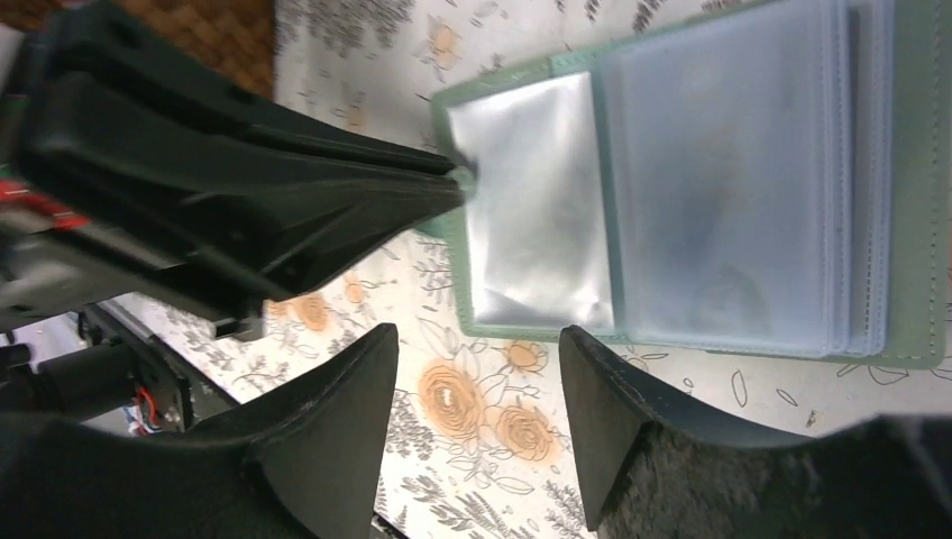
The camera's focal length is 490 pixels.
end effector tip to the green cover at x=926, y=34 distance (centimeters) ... 13.8
